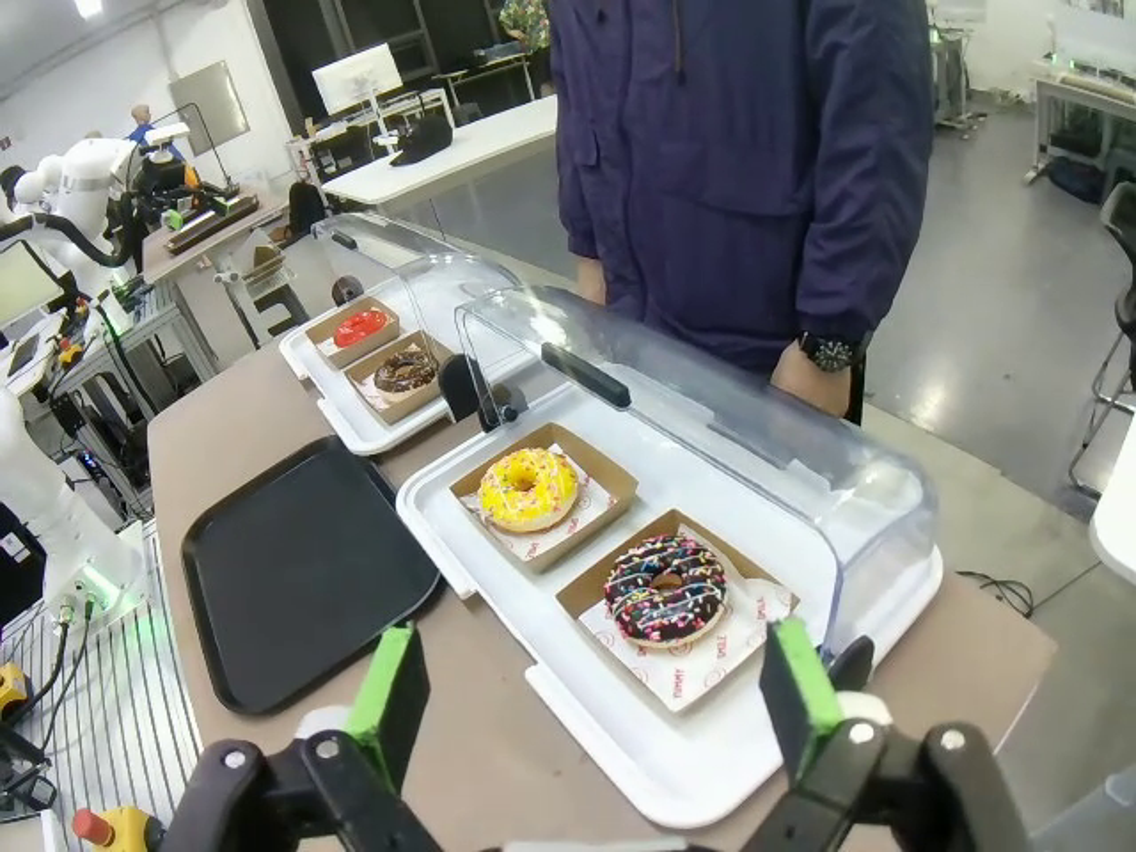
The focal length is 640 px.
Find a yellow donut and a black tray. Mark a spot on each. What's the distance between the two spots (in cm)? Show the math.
Yellow donut: at (526, 492), depth ≈ 59.0 cm
Black tray: at (306, 563), depth ≈ 62.8 cm
Gap across the image ≈ 25.1 cm
Depth gap = 62.8 - 59.0 = 3.8 cm
Straight-line distance = √(gap across the image² + depth gap²) = √(25.1² + 3.8²) = 25.4 cm
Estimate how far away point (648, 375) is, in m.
0.471
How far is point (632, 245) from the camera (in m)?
0.691
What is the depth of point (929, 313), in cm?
192.3
